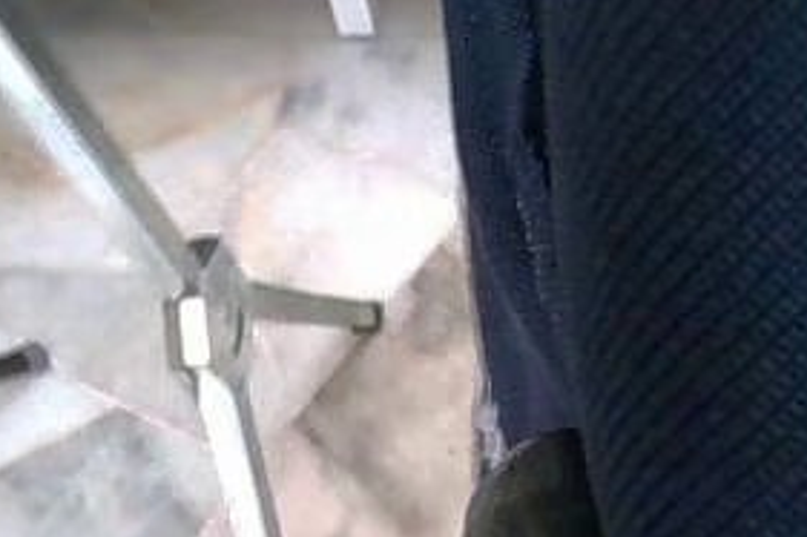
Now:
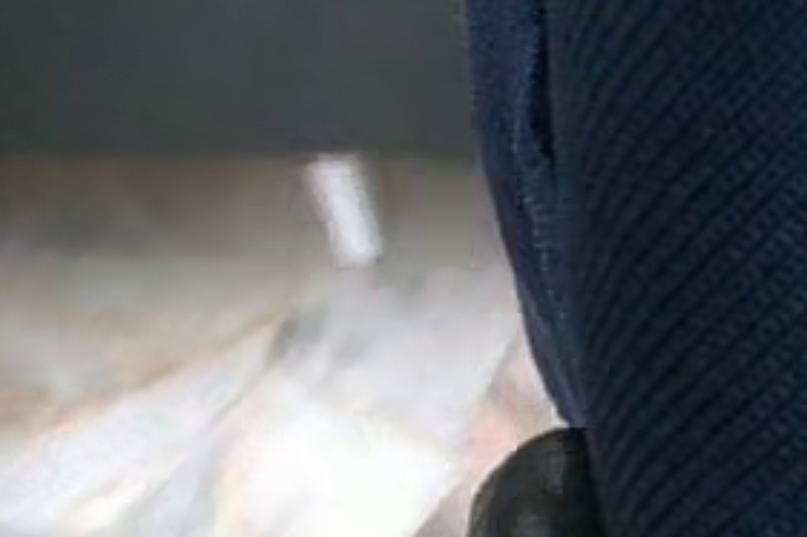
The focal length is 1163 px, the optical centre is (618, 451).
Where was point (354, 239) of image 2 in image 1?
[351, 9]
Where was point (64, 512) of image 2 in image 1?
[95, 251]
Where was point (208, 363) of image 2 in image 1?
[218, 124]
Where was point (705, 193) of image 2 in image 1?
on the gripper
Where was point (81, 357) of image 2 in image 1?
hidden
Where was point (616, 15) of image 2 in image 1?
on the gripper
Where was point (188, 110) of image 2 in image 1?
out of view
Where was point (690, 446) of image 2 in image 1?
on the gripper
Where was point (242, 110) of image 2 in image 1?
out of view
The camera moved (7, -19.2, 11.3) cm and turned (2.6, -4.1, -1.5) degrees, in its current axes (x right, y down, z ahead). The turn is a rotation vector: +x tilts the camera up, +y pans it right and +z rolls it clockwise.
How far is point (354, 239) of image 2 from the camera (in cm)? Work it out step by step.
Same point in image 1: (351, 9)
Lens distortion: small
Corrected for the turn = (351, 9) rotated by (-2.6, 4.1, 1.5) degrees = (451, 68)
Parallax in y = 68 − 239 = -171 px
Pixels from centre = 68 − 451 = -383 px
Depth = (focal length × move down − pixels from centre × move ahead) ÷ parallax = (1163 × (-19.2) − (-383) × 11.3) ÷ (-171) = (-22329.6 − (-4327.9)) ÷ (-171) = -18001.7 ÷ (-171) = 105.3 cm
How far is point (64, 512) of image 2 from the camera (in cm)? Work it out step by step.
Same point in image 1: (95, 251)
Lens distortion: small
Corrected for the turn = (95, 251) rotated by (-2.6, 4.1, 1.5) degrees = (200, 298)
Parallax in y = 298 − 512 = -214 px
Pixels from centre = 298 − 451 = -153 px
Depth = (focal length × move down − pixels from centre × move ahead) ÷ parallax = (1163 × (-19.2) − (-153) × 11.3) ÷ (-214) = (-22329.6 − (-1728.9)) ÷ (-214) = -20600.7 ÷ (-214) = 96.3 cm
